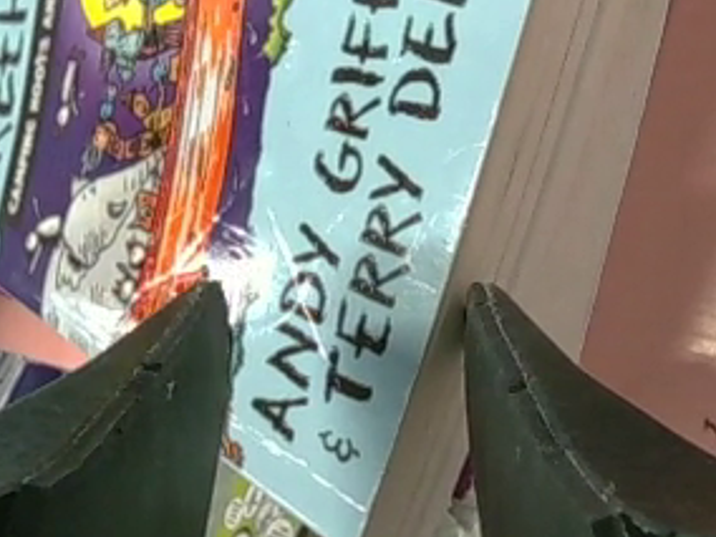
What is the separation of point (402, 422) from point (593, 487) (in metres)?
0.078

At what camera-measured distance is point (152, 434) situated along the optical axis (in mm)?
105

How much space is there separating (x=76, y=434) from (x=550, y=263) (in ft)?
0.315

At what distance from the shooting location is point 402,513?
15.9cm

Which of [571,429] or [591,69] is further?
[591,69]

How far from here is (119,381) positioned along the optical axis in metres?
0.104

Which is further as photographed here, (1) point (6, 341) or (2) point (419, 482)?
(1) point (6, 341)

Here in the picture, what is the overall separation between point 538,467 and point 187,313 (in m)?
0.061

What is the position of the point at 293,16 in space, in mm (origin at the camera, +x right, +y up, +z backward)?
(-11, 45, -174)

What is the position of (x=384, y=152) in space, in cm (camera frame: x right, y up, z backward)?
(0.4, 1.9, -15.8)

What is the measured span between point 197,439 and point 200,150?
76 mm

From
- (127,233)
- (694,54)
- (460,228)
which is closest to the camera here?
(460,228)

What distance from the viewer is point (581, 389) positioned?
3.96 inches

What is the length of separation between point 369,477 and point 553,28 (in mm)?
74

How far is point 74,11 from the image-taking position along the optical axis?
0.736ft

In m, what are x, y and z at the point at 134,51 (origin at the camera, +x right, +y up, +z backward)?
(-0.047, 0.046, -0.208)

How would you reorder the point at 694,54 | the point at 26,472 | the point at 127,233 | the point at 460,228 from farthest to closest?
the point at 127,233 → the point at 694,54 → the point at 460,228 → the point at 26,472

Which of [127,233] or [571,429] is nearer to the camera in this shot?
[571,429]

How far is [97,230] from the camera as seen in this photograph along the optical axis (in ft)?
0.691

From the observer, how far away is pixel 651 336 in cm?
17.3

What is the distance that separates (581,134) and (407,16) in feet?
0.115

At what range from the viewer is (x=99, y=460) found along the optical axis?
0.286ft

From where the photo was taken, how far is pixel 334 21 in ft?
0.547
